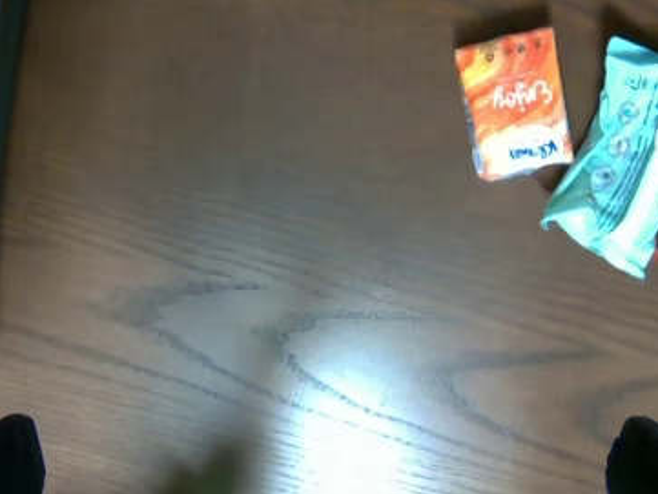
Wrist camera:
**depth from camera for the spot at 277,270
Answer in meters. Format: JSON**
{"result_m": 0.381}

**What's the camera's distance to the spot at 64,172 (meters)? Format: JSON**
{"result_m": 0.380}

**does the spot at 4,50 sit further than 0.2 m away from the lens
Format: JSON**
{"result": true}

